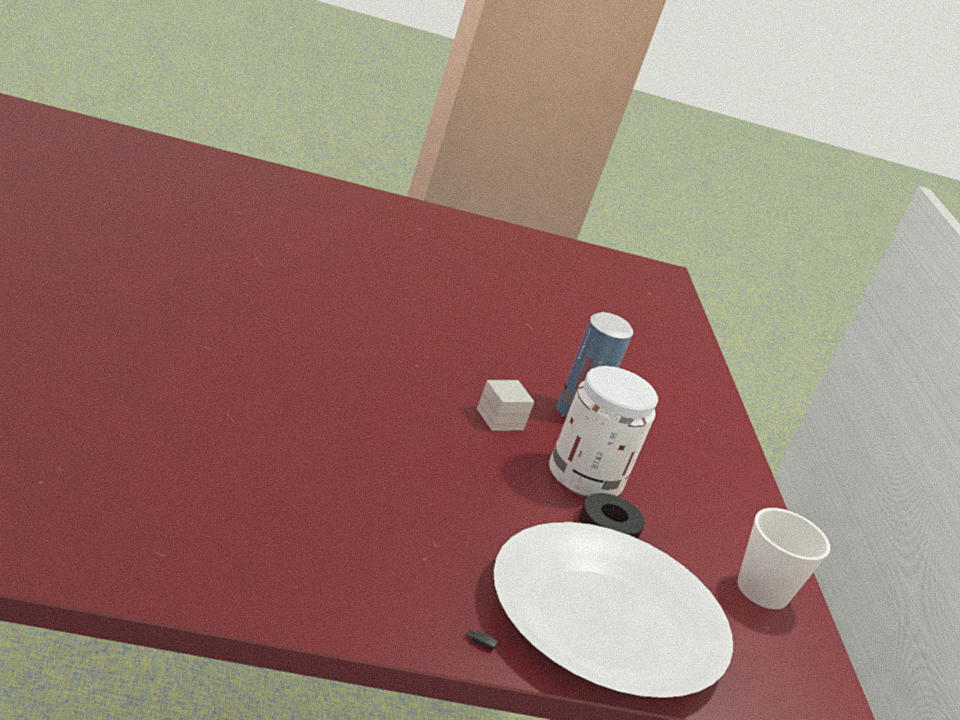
Please verify whether the lens is less than 3 m from the plug seen at [482, 639]. Format: JSON
Answer: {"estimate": true}
is the point at [507, 714] closer than 4 m to the camera
Format: JSON
Answer: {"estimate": true}
For this image, is the plate seen at [613, 609] less than 0.6 m away from the camera? Format: JSON
Answer: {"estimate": false}
Give the depth of the cube seen at [505, 405] relative to the camera. Use metres. A rough figure will do. Format: JSON
Answer: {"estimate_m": 1.6}
If I'm looking through this camera, how far away is the point at [271, 676] in metres? A rough figure will do. Format: JSON
Answer: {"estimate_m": 2.3}
What's the range from the camera to the point at [543, 662] in metres? A rough figure will do. Format: JSON
Answer: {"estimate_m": 1.3}
how far away is the cube seen at [505, 405] from the plate seen at [613, 609]
Use metres. A rough figure will do. Format: JSON
Answer: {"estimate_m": 0.3}
